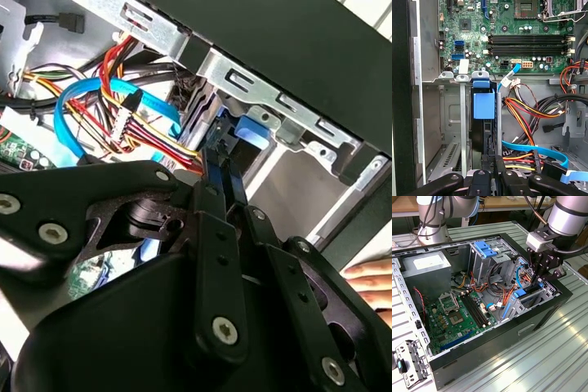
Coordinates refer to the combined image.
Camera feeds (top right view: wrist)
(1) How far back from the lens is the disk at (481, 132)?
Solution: about 7 inches
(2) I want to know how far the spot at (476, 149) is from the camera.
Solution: about 7 inches
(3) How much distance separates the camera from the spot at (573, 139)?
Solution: about 12 inches
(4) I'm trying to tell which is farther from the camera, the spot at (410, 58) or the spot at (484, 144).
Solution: the spot at (484, 144)
